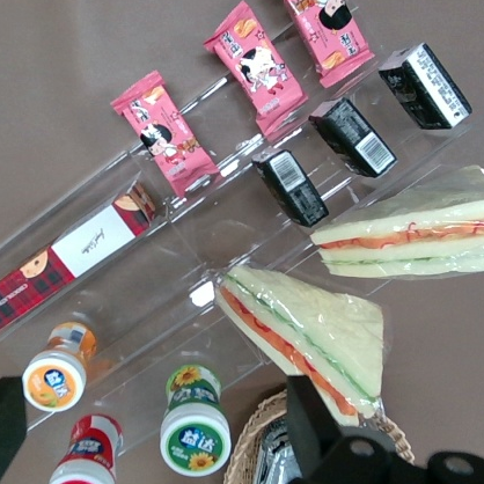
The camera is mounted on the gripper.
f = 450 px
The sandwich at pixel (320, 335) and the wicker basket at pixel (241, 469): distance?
12.0 inches
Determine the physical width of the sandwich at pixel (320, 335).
4.9 inches
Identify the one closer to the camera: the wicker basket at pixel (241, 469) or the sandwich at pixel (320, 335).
The sandwich
